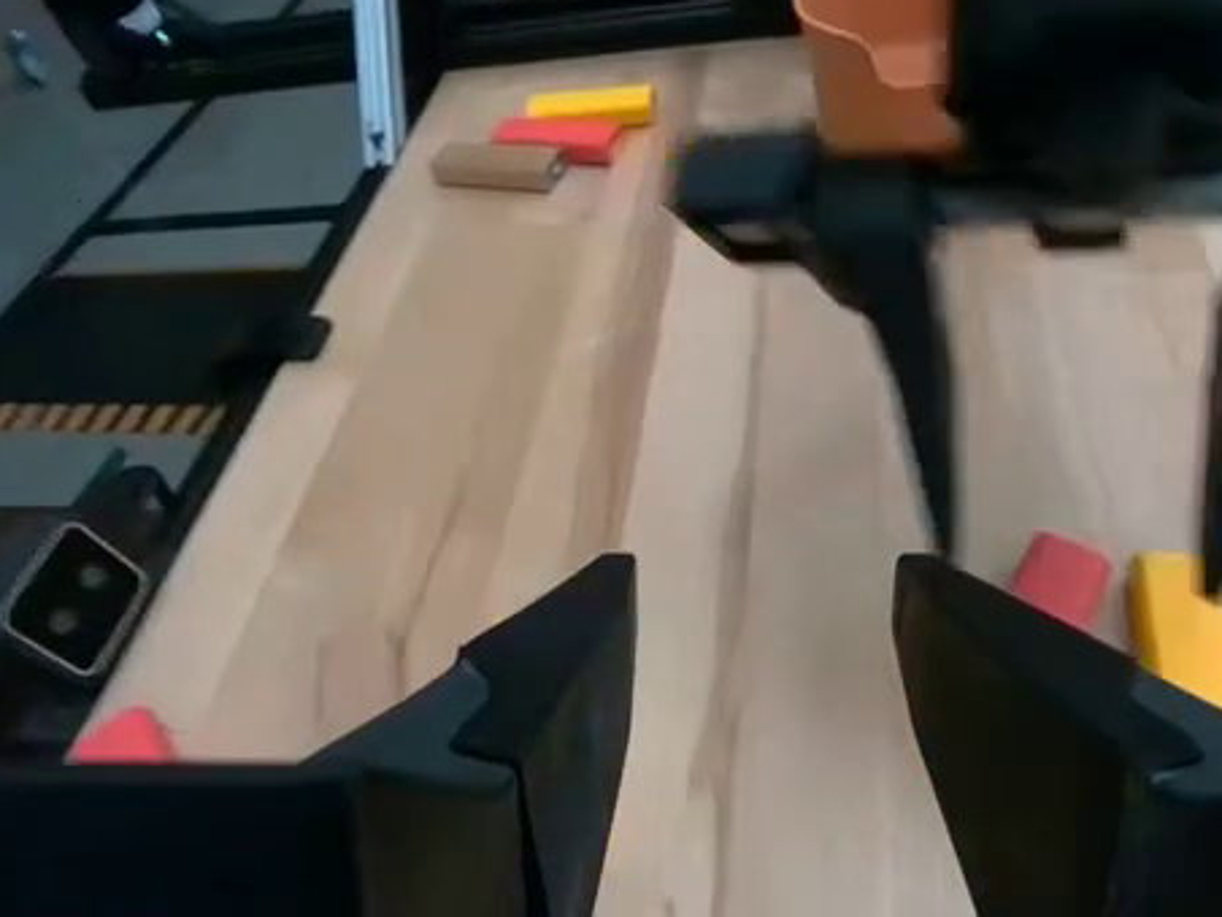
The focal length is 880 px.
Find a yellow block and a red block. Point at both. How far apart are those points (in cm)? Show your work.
Yellow block: at (1182, 628), depth ≈ 25.1 cm
Red block: at (588, 136), depth ≈ 48.3 cm
Offset across the image ≈ 29.8 cm
Depth offset = 48.3 - 25.1 = 23.2 cm
Distance = sqrt(offset across the image^2 + depth offset^2) = sqrt(29.8^2 + 23.2^2) = 37.8 cm
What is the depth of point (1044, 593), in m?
0.267
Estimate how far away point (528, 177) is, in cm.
47.2
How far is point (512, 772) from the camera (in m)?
0.057
